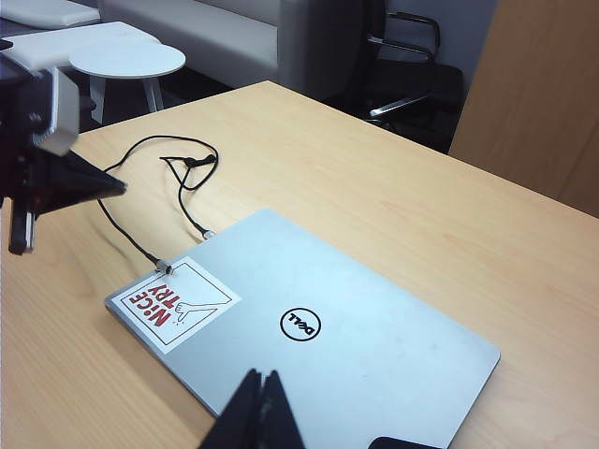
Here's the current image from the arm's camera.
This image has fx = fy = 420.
Prompt: how wide the white sticker is? Give it in cm. Leave out the unit.
Response: 9

Prompt: How far away from the viewer does the white sticker sit? Give it in cm. Leave out the unit.
Response: 42

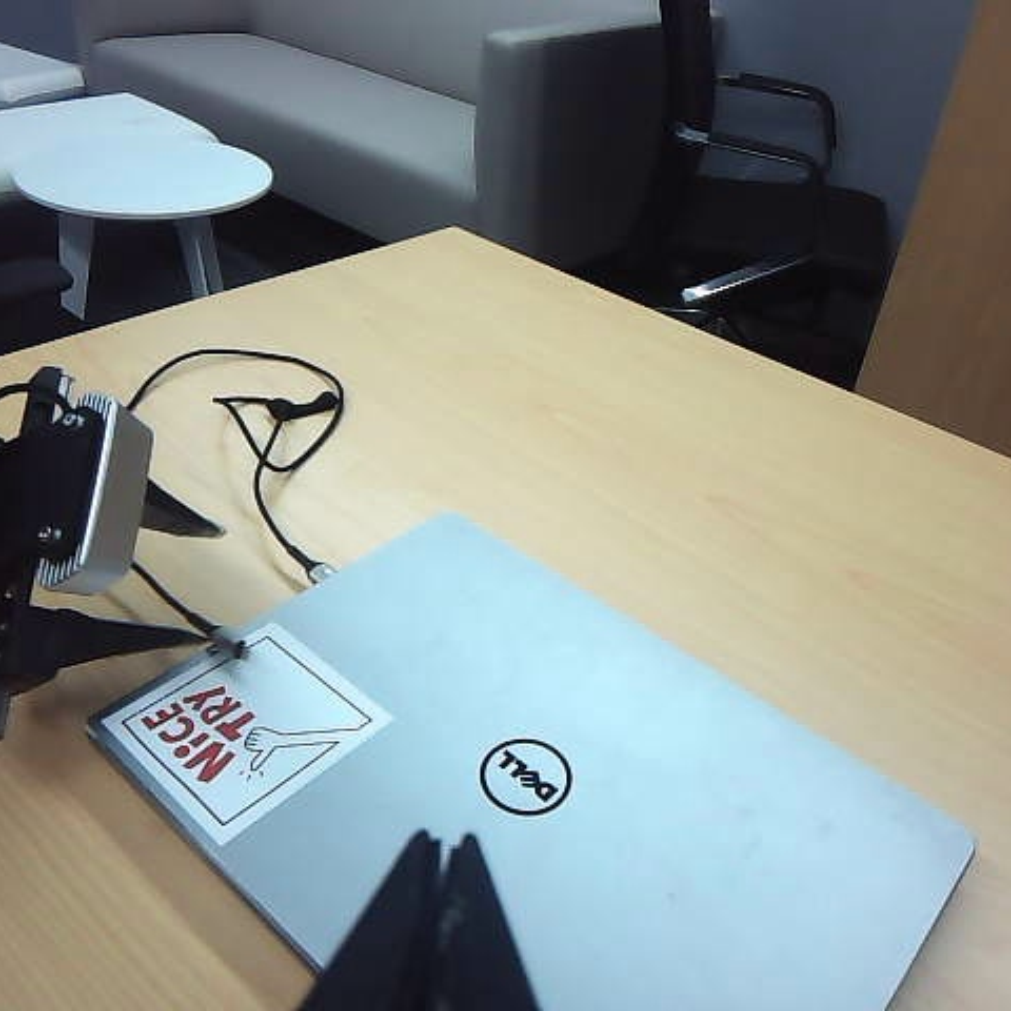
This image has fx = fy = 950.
Prompt: How far away from the viewer does the white sticker sit? Give it in cm. Leave out the unit.
Response: 42

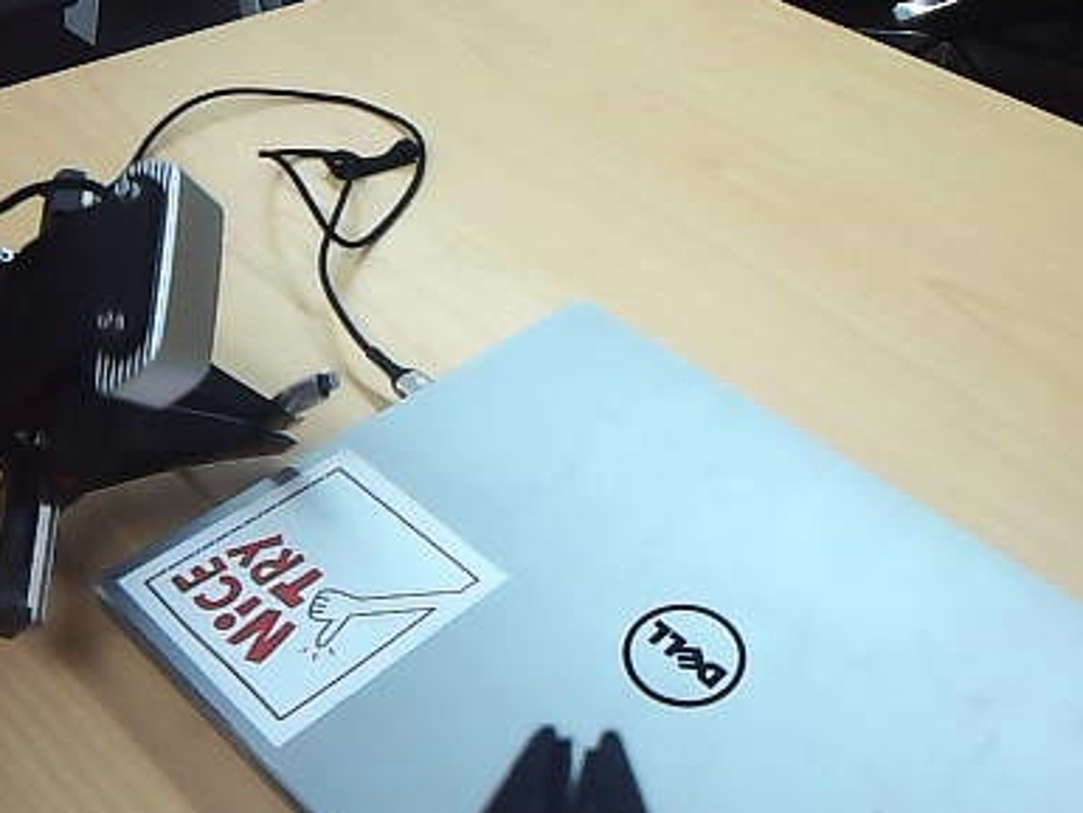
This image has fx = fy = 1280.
Prompt: How far away from the viewer does the white sticker sit? Give it in cm. Leave out the unit.
Response: 43

